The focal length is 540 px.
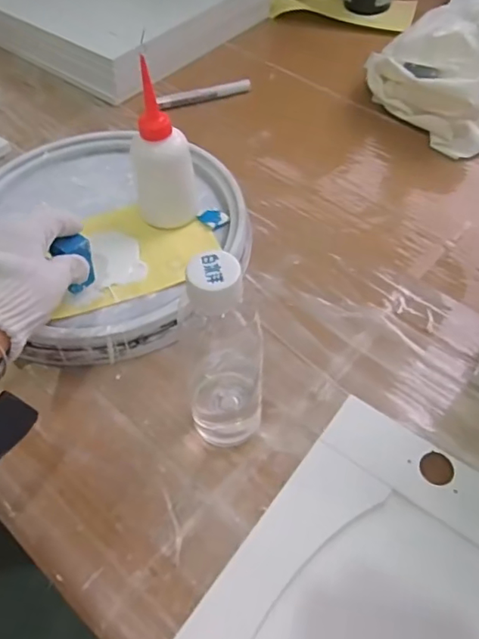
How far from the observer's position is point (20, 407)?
0.378 meters

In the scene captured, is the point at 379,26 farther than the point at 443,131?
Yes

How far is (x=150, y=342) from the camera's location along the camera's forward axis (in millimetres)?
489

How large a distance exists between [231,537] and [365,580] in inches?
3.85

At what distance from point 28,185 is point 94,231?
120 millimetres

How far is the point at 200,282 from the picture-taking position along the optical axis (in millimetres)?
302

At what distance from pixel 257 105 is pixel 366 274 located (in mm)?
313

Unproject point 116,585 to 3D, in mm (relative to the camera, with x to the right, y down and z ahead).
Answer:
(-86, 186, 389)

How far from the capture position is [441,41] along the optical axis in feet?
2.170

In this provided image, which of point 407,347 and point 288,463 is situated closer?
point 288,463

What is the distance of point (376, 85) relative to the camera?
692mm

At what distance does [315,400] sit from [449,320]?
15.8 centimetres

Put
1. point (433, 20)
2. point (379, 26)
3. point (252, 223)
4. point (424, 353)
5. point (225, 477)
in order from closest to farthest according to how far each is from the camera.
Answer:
point (225, 477) < point (424, 353) < point (252, 223) < point (433, 20) < point (379, 26)

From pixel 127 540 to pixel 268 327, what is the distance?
8.56 inches

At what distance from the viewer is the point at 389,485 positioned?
0.409 metres

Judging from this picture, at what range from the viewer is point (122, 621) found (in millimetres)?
376

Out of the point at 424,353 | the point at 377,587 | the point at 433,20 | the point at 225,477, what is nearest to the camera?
the point at 377,587

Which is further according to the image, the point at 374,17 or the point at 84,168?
the point at 374,17

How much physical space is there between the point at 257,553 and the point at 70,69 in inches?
29.20

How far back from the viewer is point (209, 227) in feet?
1.831

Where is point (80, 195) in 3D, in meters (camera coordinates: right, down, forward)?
(-0.175, -0.137, 0.599)

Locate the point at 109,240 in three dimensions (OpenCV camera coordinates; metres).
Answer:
(-0.129, -0.079, 0.543)

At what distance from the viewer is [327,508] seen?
15.78 inches
